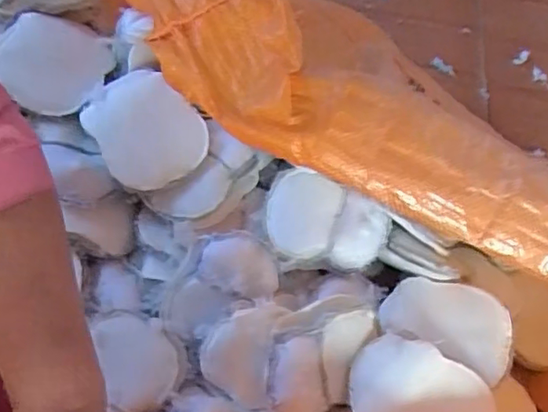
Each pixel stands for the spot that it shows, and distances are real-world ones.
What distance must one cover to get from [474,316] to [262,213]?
32.4 centimetres

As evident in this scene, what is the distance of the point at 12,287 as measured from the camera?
0.329 m

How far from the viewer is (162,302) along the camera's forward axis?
775 millimetres

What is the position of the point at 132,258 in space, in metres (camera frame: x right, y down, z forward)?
(-0.202, 0.075, 0.810)

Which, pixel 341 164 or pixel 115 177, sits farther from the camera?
pixel 115 177

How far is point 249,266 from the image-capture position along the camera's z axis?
0.763 metres

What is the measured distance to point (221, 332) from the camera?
72.4cm

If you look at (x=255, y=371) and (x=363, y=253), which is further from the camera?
(x=363, y=253)

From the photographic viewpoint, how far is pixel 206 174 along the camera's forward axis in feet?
2.620

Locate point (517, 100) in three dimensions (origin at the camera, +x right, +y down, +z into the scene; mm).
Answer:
(566, -245, 1317)

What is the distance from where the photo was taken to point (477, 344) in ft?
2.460

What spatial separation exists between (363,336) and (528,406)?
0.243 metres

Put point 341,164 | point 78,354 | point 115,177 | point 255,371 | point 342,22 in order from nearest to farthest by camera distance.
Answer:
point 78,354 < point 341,164 < point 255,371 < point 115,177 < point 342,22

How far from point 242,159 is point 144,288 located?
228 millimetres

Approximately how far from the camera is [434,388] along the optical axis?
0.704 m

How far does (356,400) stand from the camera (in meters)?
0.738

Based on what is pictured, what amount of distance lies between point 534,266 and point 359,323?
0.353m

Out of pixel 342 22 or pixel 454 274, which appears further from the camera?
pixel 342 22

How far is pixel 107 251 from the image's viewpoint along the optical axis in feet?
2.575

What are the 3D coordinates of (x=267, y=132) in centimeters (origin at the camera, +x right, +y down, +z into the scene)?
(-0.5, -5.3, 40.8)

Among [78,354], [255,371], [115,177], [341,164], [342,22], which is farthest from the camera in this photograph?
[342,22]

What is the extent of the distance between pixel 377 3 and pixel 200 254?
91.8 cm
